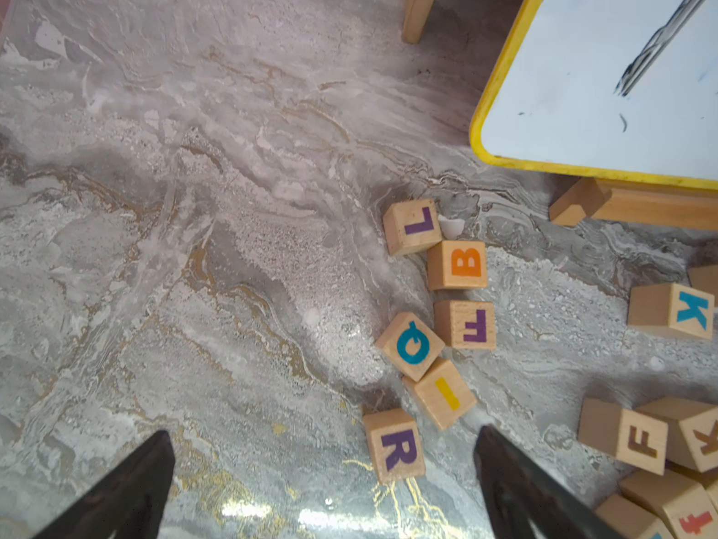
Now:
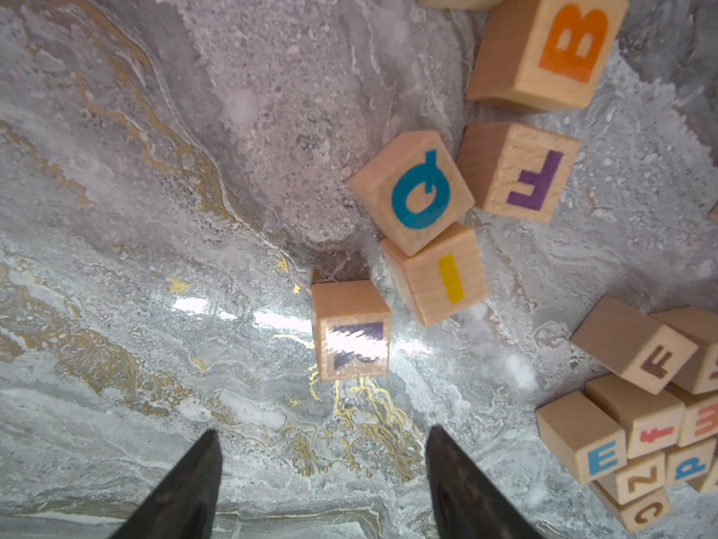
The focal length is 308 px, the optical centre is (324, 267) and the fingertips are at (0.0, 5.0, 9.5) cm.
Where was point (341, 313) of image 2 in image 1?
[383, 425]
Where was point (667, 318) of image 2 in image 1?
[647, 408]
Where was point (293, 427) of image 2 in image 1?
out of view
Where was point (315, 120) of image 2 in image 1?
[349, 315]
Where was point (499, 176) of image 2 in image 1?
[453, 327]
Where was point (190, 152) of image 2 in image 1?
[286, 344]
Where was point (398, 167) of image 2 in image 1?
[397, 332]
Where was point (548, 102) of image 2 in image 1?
[467, 287]
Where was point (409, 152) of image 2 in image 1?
[401, 323]
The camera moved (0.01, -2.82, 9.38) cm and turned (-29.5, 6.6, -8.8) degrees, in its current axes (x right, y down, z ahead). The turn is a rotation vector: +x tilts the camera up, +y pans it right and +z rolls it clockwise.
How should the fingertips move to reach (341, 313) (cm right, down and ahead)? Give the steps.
Same point in image 1: (383, 425)
Lens distortion: small, but non-square pixels can throw off triangulation
Estimated depth ≈ 12.0 cm
Right of the camera = (x − centre x) × depth ÷ focal length = (341 − 324) × 12.0 ÷ 308 = 0.7 cm
Down from the camera = (y − centre y) × depth ÷ focal length = (313 − 267) × 12.0 ÷ 308 = 1.8 cm
From the fingertips = (right, down, depth) − fingertips = (0.7, 1.8, 12.0) − (0.0, 5.0, 9.5) = (0.7, -3.2, 2.5) cm
If I closed now, would that point be between the fingertips? no
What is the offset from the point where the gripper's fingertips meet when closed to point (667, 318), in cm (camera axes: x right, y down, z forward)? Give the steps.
Same point in image 1: (647, 408)
Lens distortion: small
Without the rotation = (647, 408) rotated by (29.5, -6.6, 8.8) degrees = (542, 272)
Shift in x = 542 − 667 = -125 px
Pixels from centre = 542 − 324 = 218 px
Depth = (focal length × move right − pixels from centre × move ahead) ÷ shift = (308 × 0.01 − 218 × 9.38) ÷ (-125) = (3.08 − 2044.84) ÷ (-125) = -2041.76 ÷ (-125) = 16.3 cm
Right of the camera ≈ 18.2 cm
Down from the camera ≈ 2.5 cm
From the fingertips = (right, down, depth) − fingertips = (18.2, 2.5, 16.3) − (0.0, 5.0, 9.5) = (18.2, -2.5, 6.8) cm
If I closed now, would that point be between the fingertips? no
